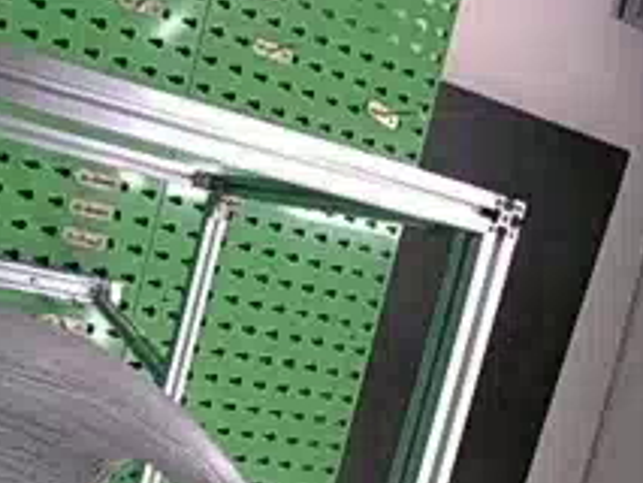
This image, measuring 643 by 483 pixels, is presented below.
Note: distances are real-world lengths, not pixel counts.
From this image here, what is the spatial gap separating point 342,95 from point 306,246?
0.290 meters

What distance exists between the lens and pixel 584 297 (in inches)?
68.89

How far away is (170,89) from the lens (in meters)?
1.081

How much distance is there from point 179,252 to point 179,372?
480 mm

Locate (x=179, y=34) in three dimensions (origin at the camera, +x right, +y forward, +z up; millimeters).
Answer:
(-240, 1079, 351)

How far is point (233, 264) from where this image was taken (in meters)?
1.176

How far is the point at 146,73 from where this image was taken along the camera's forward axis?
3.476ft

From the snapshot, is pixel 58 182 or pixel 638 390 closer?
pixel 58 182

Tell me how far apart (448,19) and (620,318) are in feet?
3.119

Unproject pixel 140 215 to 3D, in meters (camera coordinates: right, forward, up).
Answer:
(-0.310, 1.080, 0.044)

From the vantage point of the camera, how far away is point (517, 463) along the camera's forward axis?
1.725 meters

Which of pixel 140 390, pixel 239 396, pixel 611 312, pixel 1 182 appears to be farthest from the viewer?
pixel 611 312

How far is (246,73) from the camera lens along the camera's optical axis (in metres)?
1.148

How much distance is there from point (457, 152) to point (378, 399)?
1.832ft

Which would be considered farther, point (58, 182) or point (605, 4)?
point (605, 4)

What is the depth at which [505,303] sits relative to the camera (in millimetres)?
1624

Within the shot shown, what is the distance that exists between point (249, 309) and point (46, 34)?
0.591 m

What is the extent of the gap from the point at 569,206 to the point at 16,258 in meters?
1.273

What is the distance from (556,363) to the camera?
173.9cm

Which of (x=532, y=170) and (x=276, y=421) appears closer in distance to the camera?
(x=276, y=421)

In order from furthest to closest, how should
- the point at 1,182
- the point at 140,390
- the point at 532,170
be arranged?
the point at 532,170 > the point at 1,182 > the point at 140,390

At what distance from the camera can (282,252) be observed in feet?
4.010

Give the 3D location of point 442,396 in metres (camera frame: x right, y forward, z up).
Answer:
(0.059, 0.348, -0.079)
